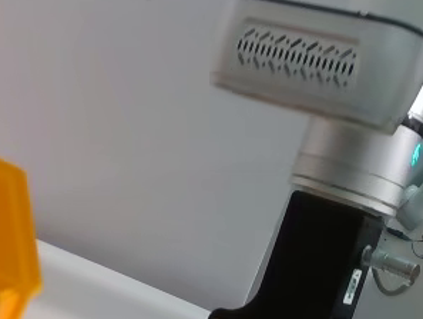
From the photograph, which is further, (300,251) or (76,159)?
(76,159)

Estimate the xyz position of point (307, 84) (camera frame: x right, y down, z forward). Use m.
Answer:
(0.045, -0.035, 0.410)

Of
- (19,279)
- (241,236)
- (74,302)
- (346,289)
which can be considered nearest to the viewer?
(346,289)

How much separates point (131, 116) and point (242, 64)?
0.43m

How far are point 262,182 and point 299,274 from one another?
0.42 meters

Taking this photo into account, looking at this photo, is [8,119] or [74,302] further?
[8,119]

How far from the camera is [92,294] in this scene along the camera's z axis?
2.390 feet

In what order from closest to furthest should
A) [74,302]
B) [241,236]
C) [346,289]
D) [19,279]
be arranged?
[346,289]
[19,279]
[74,302]
[241,236]

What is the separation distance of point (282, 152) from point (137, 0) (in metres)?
0.20

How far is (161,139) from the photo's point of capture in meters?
0.84

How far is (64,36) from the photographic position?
0.84 meters

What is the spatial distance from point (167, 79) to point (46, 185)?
0.516 ft

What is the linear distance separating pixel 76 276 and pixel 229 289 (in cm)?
16.8

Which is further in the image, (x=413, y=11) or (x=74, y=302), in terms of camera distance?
(x=74, y=302)

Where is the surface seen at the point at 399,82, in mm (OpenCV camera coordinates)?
(86, -35, 397)

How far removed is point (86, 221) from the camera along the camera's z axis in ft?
2.82

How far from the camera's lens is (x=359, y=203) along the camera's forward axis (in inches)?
16.30

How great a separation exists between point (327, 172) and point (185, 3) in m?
0.44

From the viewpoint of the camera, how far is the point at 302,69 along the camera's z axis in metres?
0.41

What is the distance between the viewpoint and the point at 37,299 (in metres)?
0.67

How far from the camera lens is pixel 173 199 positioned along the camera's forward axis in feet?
2.79

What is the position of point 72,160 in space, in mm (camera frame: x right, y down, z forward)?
(-134, 2, 852)

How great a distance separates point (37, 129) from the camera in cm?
85.1
